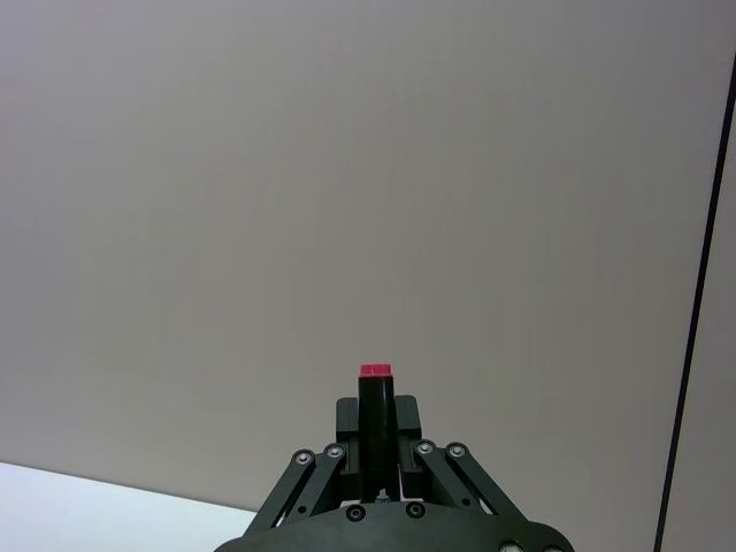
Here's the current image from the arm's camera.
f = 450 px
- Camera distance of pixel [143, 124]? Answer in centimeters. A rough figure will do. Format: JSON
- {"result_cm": 33}
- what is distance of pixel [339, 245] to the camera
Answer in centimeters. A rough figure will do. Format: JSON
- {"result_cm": 31}
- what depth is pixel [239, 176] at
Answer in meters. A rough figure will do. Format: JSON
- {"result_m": 0.32}
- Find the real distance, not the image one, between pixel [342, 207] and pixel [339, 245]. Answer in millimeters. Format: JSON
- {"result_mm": 26}
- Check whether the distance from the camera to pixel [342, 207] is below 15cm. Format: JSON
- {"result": false}
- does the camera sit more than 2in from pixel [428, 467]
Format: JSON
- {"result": true}
